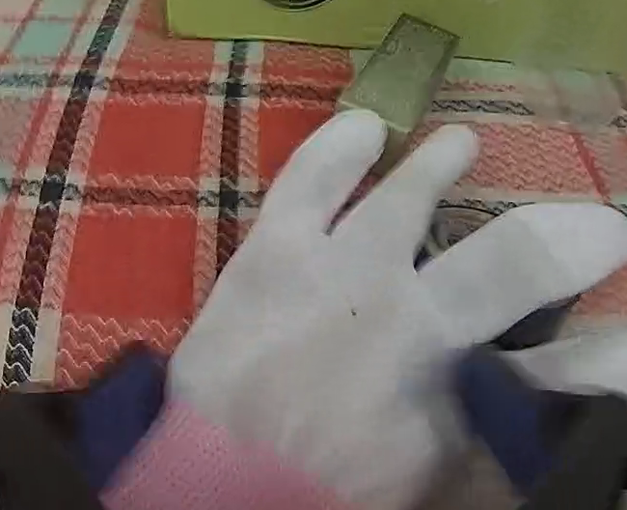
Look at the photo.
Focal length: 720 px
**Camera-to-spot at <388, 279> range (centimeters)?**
About 15.6 centimeters from the camera.

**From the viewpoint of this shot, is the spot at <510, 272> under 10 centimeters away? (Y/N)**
N

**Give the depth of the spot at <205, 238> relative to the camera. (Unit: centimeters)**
I'd say 19.1 centimeters.

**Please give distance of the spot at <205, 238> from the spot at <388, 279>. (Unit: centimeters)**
Roughly 5.8 centimeters in a straight line.

